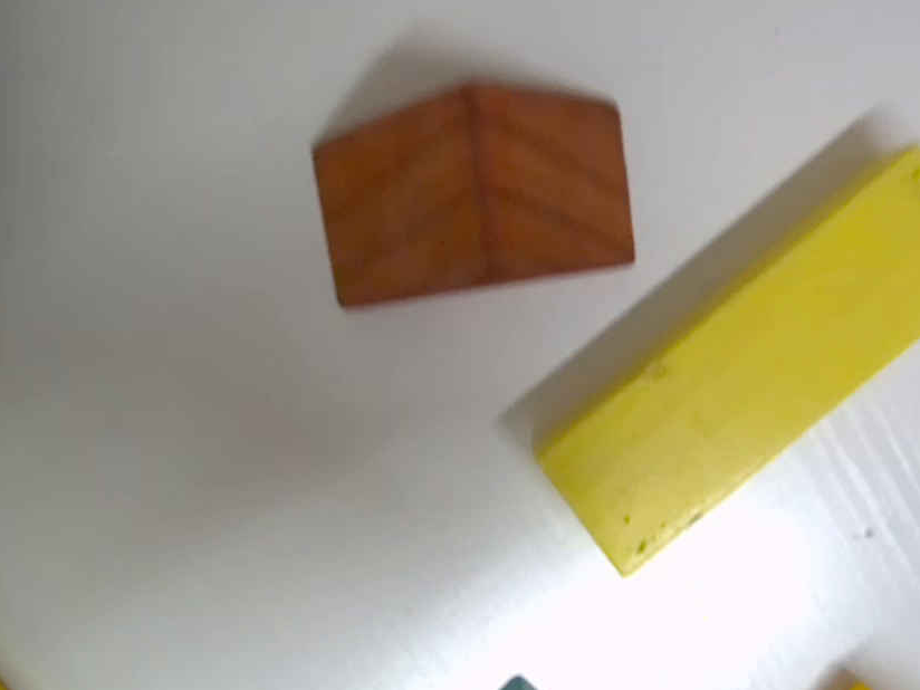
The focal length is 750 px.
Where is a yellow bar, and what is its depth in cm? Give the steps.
Position in the image: (878, 268)
Edge pixels: (720, 298), (819, 419)
Apparent size = √((819 − 720)² + (419 − 298)²) = 156 px
Physical size ≈ 2.9 cm
Distance = focal length × physical size ÷ apparent size = 750 × 2.9 ÷ 156 = 13.9 cm
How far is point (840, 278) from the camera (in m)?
0.137
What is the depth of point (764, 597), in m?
0.160
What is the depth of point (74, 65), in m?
0.132
